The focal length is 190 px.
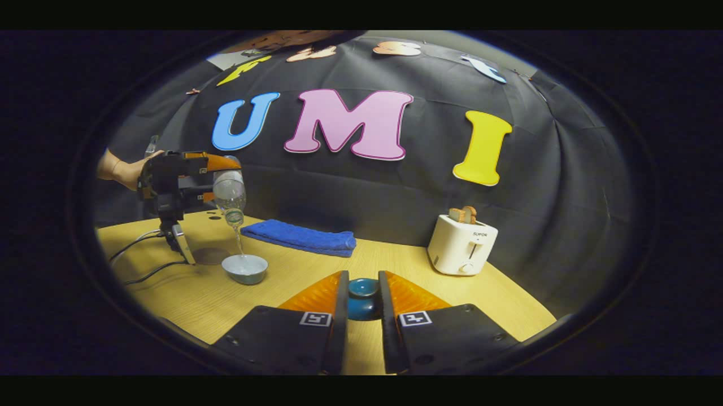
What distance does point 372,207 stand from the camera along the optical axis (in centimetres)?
57.3

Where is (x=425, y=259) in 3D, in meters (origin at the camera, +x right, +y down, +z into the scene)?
(0.181, 0.170, 0.476)

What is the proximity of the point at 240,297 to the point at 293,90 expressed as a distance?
0.749m

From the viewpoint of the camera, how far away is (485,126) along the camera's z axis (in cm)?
44.7

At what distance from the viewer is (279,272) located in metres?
0.323

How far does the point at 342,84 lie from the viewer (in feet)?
1.645

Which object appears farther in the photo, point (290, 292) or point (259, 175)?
point (259, 175)

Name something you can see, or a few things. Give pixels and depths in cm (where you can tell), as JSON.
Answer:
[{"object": "cables", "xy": [157, 269]}, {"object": "teacup lid", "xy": [362, 299], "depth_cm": 11.0}]

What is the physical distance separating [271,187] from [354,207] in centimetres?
31.8

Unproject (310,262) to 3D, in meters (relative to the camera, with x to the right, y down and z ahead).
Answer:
(-0.126, 0.150, 0.401)

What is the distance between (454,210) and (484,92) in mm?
558

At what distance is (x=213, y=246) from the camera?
34.1 centimetres

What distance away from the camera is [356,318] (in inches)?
3.99

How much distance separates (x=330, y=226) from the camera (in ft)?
2.009

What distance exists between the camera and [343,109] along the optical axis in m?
0.507

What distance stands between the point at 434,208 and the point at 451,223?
16.8cm

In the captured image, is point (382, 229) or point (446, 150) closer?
point (446, 150)

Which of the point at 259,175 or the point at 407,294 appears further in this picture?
the point at 259,175
